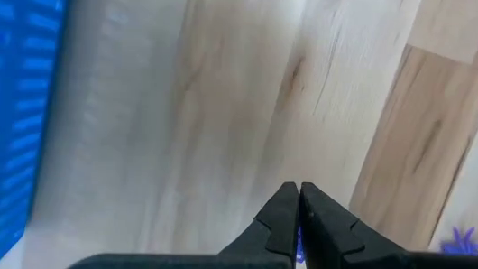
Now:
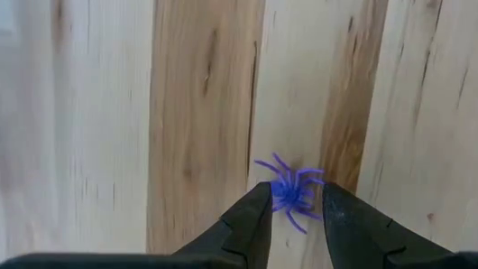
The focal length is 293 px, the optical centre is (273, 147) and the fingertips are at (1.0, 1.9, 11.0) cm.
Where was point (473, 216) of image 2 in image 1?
out of view
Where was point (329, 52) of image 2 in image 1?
out of view
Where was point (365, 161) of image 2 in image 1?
out of view
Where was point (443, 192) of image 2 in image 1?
out of view
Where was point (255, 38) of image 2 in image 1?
[471, 133]
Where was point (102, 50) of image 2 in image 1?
[329, 115]
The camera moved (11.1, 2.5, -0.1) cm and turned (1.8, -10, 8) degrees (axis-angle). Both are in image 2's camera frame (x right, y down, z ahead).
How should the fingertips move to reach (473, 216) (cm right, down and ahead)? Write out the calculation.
Match in image 1: out of view, so can't triangulate
Estimated depth ≈ 11.3 cm
Right of the camera = (x − centre x) × depth ÷ focal length = (473 − 273) × 11.3 ÷ 293 = 7.7 cm
Down from the camera = (y − centre y) × depth ÷ focal length = (216 − 147) × 11.3 ÷ 293 = 2.7 cm
From the fingertips = (right, down, depth) − fingertips = (7.7, 2.7, 11.3) − (1.0, 1.9, 11.0) = (6.7, 0.8, 0.3) cm
Would closing now pinch that exact spot? no
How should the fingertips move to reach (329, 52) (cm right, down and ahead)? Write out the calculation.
Match in image 1: out of view, so can't triangulate
Estimated depth ≈ 10.8 cm
Right of the camera = (x − centre x) × depth ÷ focal length = (329 − 273) × 10.8 ÷ 293 = 2.1 cm
Down from the camera = (y − centre y) × depth ÷ focal length = (52 − 147) × 10.8 ÷ 293 = -3.5 cm
From the fingertips = (right, down, depth) − fingertips = (2.1, -3.5, 10.8) − (1.0, 1.9, 11.0) = (1.1, -5.4, -0.2) cm
Would closing now pinch that exact spot? no
